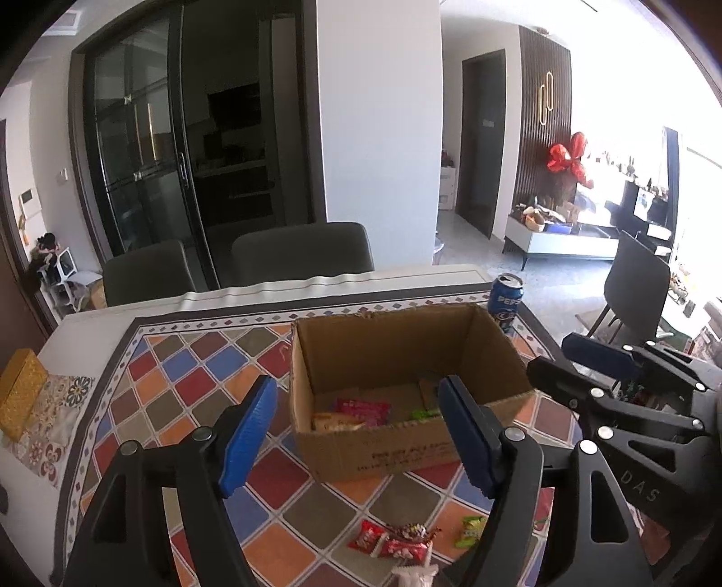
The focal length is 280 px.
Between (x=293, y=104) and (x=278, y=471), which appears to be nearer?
(x=278, y=471)

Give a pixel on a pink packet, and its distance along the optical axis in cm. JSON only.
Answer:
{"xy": [363, 408], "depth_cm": 34.4}

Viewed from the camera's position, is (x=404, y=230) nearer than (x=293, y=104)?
No

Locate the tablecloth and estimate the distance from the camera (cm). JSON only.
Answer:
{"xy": [189, 375], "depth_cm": 42.9}

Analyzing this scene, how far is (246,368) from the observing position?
1.469 feet

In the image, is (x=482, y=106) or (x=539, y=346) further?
(x=482, y=106)

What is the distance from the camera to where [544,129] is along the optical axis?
1.667m

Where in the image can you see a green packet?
[424, 413]

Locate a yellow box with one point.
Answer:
[20, 393]

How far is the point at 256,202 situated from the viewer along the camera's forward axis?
2986 millimetres

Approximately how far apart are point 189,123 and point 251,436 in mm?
3839

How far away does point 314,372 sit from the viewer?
36.4cm

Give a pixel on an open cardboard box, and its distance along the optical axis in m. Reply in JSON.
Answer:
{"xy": [383, 447], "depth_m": 0.227}

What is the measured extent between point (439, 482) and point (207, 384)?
0.392m

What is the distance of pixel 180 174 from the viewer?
113.8 cm

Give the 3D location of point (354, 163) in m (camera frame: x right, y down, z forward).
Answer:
(-0.016, -0.679, 1.192)

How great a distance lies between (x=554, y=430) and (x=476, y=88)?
11.759 feet

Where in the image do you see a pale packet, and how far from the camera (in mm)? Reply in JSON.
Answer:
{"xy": [336, 422], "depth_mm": 307}

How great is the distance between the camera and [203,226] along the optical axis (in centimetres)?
137.9

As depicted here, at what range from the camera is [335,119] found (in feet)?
3.433

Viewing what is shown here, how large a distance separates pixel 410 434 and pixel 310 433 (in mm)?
85

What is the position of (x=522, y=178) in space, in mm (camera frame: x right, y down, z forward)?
(1489, -1165, 1996)

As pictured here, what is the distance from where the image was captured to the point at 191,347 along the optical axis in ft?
1.597
